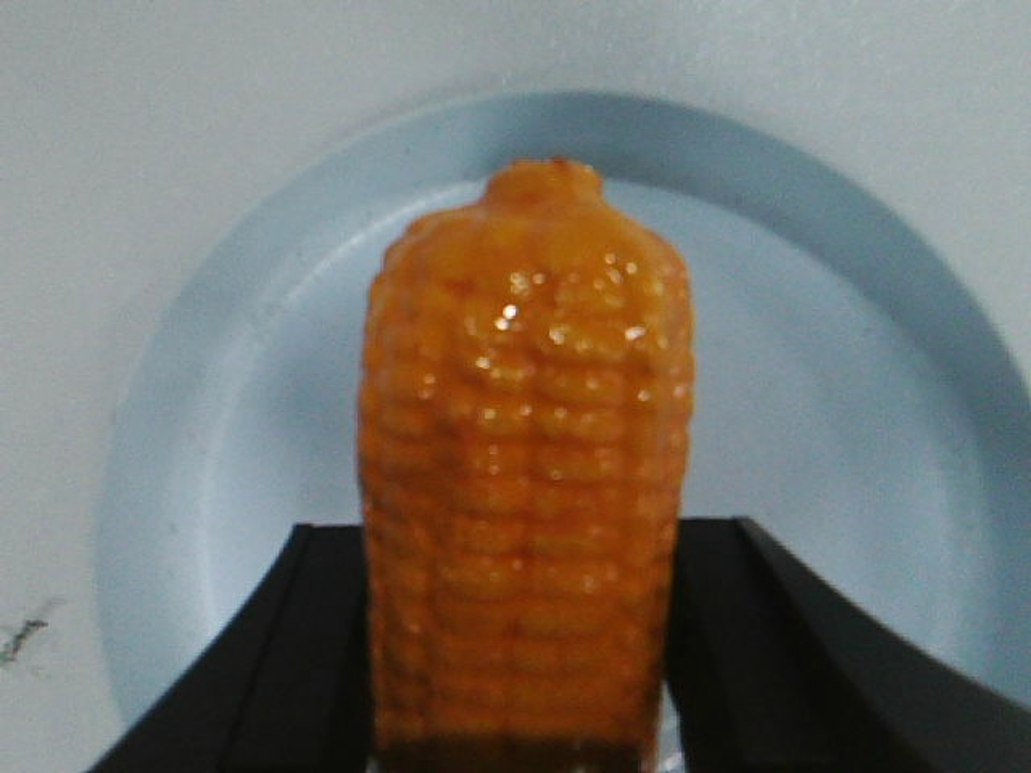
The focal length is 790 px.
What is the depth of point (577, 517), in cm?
8.6
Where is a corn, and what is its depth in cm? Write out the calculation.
Position in the image: (527, 382)
Endpoints: (526, 161), (526, 743)
Size in the image = 743 − 161 = 582 px
Real size ≈ 6.7 cm
Depth = focal length × real size ÷ size in the image = 790 × 6.7 ÷ 582 = 9.1 cm
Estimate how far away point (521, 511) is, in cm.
8.5
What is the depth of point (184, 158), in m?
0.179
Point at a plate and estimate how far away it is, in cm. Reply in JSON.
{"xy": [864, 419], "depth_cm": 16.0}
